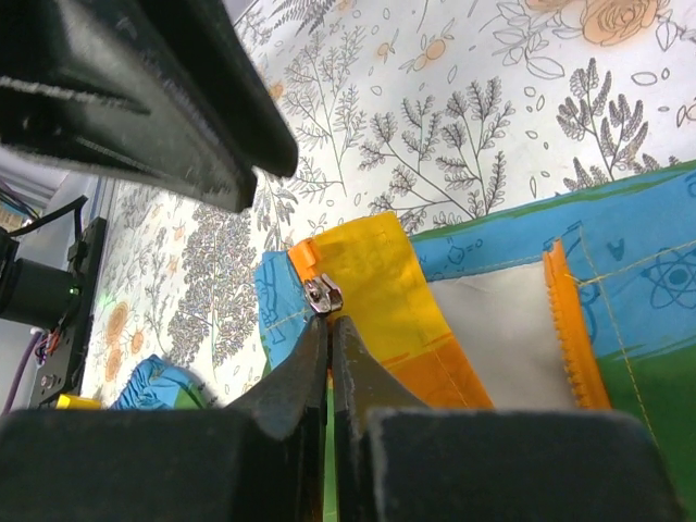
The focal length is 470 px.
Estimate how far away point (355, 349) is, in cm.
11.1
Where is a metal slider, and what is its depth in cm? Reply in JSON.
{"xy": [321, 290], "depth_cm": 14.2}
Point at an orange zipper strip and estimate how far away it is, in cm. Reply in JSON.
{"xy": [581, 367], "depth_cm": 14.1}
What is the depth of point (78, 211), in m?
0.515
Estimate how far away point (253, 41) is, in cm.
41.3
